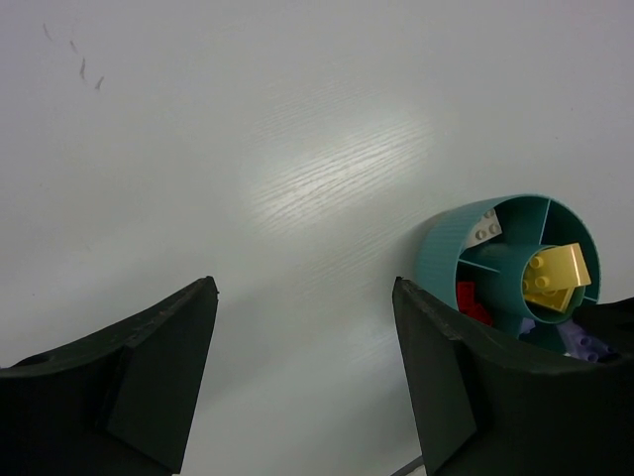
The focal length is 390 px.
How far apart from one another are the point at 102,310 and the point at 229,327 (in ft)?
0.36

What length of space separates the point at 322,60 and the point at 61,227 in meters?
0.28

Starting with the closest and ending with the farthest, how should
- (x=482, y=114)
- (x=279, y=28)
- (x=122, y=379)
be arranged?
(x=122, y=379) < (x=279, y=28) < (x=482, y=114)

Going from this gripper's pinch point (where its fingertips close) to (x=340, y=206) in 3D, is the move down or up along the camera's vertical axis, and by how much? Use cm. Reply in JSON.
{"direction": "up", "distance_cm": 5.0}

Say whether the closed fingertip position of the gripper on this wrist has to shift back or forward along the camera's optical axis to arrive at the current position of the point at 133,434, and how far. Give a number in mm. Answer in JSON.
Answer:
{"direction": "back", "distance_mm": 64}

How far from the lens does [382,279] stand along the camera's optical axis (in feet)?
1.30

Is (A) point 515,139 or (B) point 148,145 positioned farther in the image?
(A) point 515,139

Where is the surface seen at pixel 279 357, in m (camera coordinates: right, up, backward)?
(-0.039, -0.114, -0.372)

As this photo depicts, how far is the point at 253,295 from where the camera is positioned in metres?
0.37

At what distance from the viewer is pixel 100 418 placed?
0.07 metres

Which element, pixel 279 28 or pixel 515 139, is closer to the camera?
pixel 279 28

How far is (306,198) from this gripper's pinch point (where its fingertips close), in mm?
236

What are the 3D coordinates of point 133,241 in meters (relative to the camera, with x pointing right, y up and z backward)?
(-0.167, -0.003, -0.343)

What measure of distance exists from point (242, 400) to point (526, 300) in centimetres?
26.8

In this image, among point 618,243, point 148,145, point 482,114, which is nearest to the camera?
point 148,145

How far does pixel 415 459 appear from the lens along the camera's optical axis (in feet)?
1.32

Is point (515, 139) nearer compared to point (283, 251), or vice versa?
point (283, 251)

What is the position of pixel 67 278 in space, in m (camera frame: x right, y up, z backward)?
(-0.218, -0.034, -0.332)

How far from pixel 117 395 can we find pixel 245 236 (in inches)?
11.41

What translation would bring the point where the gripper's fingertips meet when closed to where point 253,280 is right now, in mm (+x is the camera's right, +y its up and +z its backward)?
(-57, -21, -218)

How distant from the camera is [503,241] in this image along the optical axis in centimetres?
36.5

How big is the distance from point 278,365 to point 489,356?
32.4cm

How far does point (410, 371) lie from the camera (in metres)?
0.12

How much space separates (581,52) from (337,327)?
1.407ft

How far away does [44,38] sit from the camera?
328mm

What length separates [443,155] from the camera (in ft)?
1.35

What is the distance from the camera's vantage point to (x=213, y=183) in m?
0.36
